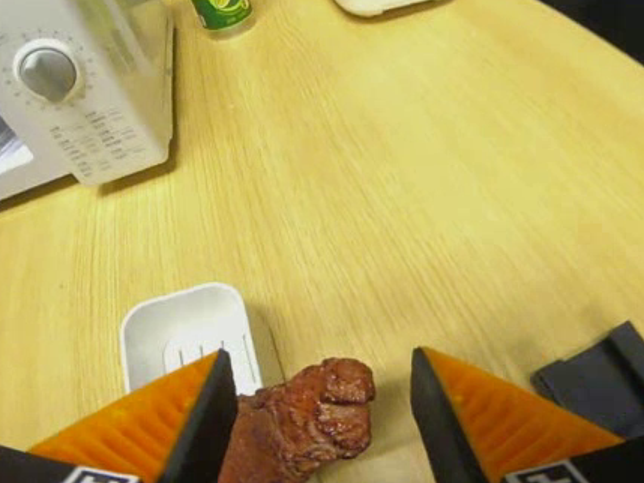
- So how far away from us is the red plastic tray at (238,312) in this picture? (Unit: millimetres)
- I don't see the red plastic tray anywhere in the frame.
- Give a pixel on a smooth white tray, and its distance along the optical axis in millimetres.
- (171,332), 240 millimetres
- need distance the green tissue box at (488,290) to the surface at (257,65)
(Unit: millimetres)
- I can't tell, because I don't see any green tissue box.
